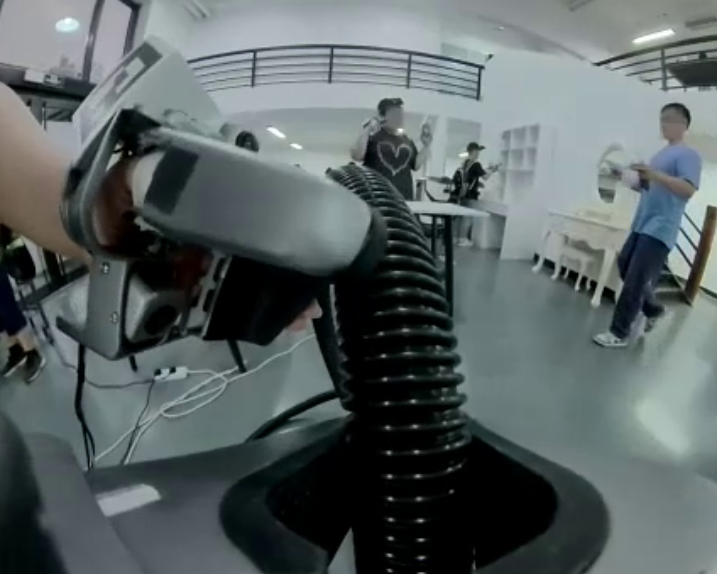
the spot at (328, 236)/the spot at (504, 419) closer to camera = The spot at (328, 236).
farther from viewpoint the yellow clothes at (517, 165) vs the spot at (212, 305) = Not found.
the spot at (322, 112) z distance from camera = 437 centimeters.
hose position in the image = (399, 359)
